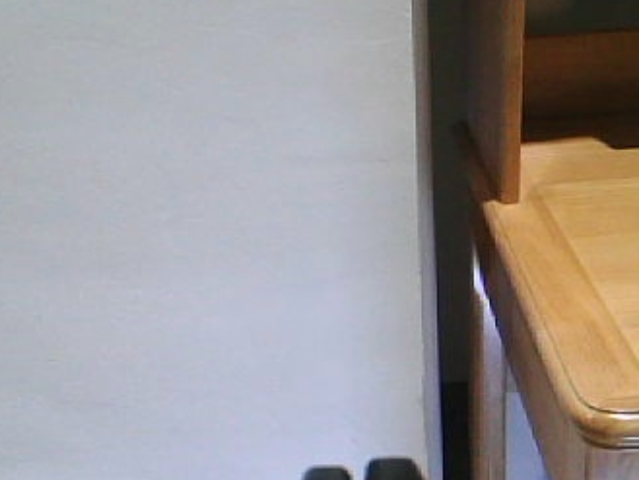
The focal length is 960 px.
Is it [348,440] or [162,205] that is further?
[348,440]

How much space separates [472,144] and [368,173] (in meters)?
0.151

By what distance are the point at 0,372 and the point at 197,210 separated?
0.230 meters

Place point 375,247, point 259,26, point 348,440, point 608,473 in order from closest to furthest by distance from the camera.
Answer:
point 608,473 < point 259,26 < point 375,247 < point 348,440

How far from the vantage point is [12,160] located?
29.86 inches

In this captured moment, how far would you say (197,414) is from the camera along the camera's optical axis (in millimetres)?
851

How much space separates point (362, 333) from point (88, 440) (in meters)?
0.266

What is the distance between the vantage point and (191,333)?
81.9cm

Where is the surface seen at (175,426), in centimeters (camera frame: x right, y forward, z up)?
(-12.8, 85.6, -16.7)

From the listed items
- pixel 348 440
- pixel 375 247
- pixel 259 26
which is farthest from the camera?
pixel 348 440

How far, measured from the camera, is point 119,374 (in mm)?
835

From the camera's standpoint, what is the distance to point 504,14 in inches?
28.45

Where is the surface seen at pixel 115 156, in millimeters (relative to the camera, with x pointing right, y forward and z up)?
(-157, 756, 64)

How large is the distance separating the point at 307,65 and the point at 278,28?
3.4cm

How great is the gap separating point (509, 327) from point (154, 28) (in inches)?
13.37

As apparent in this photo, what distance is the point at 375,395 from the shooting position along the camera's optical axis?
843mm

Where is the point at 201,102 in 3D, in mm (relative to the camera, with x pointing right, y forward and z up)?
(-89, 739, 104)

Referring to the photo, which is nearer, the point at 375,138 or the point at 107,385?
the point at 375,138

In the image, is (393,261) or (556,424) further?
(393,261)

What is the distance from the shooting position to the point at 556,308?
60.3 cm

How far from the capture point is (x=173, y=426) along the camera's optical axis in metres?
0.856

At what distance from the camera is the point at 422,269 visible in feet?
2.609

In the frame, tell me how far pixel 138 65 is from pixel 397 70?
19.2 cm
